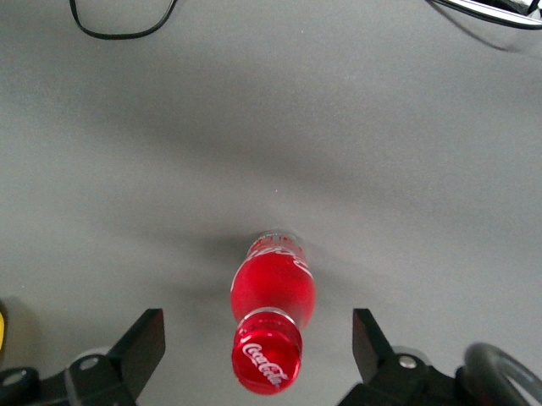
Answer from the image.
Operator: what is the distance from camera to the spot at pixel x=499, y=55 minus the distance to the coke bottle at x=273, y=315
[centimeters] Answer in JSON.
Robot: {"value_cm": 16.0}
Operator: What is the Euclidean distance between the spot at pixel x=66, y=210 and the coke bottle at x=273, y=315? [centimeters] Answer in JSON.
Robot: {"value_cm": 26.1}
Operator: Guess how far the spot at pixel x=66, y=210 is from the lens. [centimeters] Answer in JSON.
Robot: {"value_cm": 30.2}
